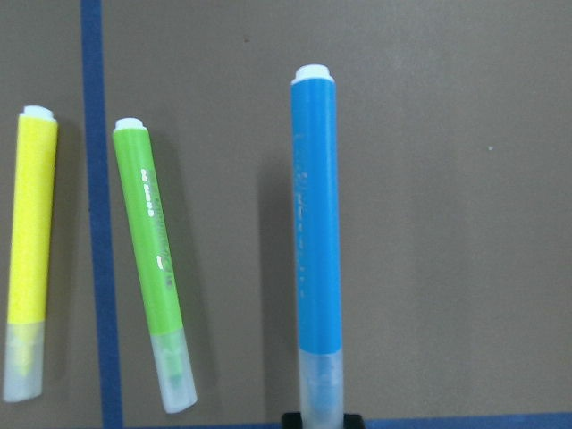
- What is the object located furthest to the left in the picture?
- It is a yellow marker pen.
- More than 10 in between the camera and the spot at 262,416? (Y/N)
- N
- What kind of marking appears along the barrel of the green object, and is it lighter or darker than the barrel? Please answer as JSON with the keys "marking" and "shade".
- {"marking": "printed lettering", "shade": "lighter"}
- Now find how far the blue pen near 317,232 is from the spot at 37,342. In inches, please.
- 5.6 in
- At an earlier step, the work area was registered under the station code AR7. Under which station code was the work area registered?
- Station code AR7
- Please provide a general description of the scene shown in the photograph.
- Three marker pens, one yellow, one green and one blue, lie on a plain greyish-brown surface. Blue lines run along the left side and the bottom of the surface. A dark part, likely belonging to the gripper, is visible at the bottom edge.
- What's the z-distance of the blue pen near 317,232 from the camera (inches)?
- 5.5 in
